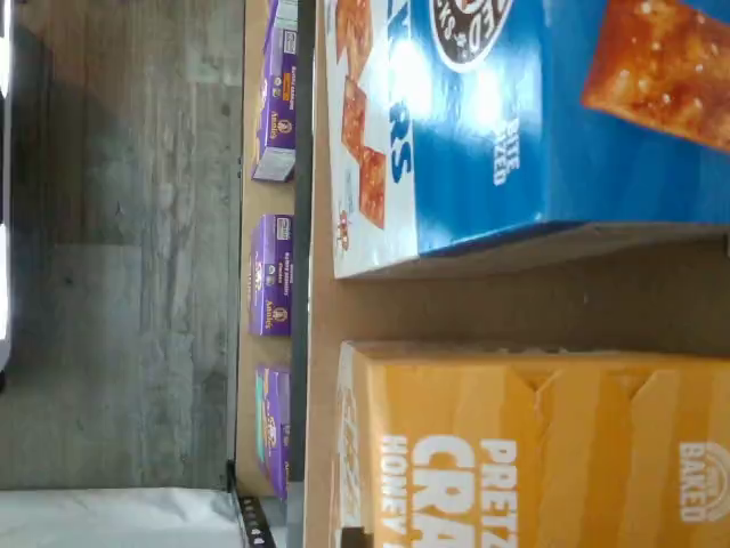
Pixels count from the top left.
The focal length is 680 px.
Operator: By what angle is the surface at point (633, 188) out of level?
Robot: around 9 degrees
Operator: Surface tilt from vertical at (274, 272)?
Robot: around 87 degrees
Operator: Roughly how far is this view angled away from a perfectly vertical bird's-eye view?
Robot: around 13 degrees
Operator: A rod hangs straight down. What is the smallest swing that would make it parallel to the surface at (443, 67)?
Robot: around 4 degrees
